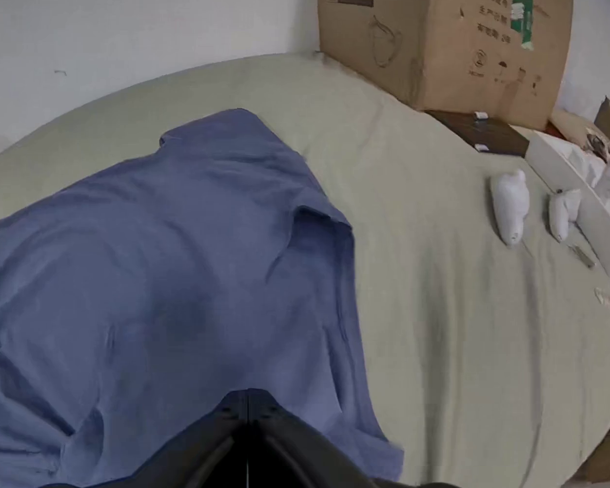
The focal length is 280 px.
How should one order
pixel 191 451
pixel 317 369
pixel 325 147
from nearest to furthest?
pixel 191 451
pixel 317 369
pixel 325 147

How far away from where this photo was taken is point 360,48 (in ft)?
2.093

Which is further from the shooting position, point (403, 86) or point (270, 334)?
point (403, 86)

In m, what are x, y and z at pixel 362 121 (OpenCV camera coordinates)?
(0.104, -0.207, 0.447)

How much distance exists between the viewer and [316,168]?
343 mm

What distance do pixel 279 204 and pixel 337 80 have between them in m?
0.504

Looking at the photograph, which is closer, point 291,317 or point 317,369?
point 317,369

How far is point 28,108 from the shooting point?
60.2 cm

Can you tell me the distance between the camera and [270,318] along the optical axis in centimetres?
20.3

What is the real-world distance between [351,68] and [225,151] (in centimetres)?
59.2

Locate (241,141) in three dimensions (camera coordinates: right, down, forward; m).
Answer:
(-0.081, -0.141, 0.355)

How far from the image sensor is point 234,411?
3.19 inches

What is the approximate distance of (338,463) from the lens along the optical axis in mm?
57

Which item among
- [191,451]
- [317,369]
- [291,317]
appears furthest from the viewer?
[291,317]

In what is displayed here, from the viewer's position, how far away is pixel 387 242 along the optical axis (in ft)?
0.886

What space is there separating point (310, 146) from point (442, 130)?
0.886ft

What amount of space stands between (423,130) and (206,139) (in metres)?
0.362

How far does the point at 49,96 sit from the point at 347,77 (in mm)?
1020

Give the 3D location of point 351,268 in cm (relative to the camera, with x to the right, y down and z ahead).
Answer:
(4.1, 2.0, 24.1)

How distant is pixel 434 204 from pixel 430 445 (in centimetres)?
25.2

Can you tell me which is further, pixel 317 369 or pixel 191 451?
pixel 317 369

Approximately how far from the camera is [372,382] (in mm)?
182

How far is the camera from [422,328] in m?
0.212
